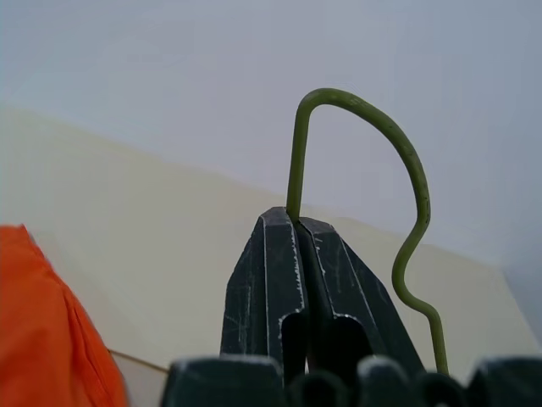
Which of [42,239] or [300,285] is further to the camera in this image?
[42,239]

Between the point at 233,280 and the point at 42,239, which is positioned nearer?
the point at 233,280

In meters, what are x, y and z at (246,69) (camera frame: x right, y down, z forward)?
(-0.030, -0.209, 0.529)

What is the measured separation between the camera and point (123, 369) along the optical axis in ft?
1.02

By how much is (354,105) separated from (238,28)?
0.49 metres

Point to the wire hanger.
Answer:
(386, 125)

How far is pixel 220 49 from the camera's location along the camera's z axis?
521 mm

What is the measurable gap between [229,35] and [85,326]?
1.432 feet

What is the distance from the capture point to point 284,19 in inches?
19.05

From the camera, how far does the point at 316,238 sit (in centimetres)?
7.4

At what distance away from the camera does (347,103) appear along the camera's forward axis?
81 mm

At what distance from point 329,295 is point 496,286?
716 mm

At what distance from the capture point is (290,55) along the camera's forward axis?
507mm

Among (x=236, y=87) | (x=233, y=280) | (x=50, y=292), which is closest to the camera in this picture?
(x=233, y=280)

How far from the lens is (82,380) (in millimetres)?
289

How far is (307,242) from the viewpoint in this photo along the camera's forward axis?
0.07 m

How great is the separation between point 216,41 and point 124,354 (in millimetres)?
446

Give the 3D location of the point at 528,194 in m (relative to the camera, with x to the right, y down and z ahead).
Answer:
(0.430, -0.012, 0.541)
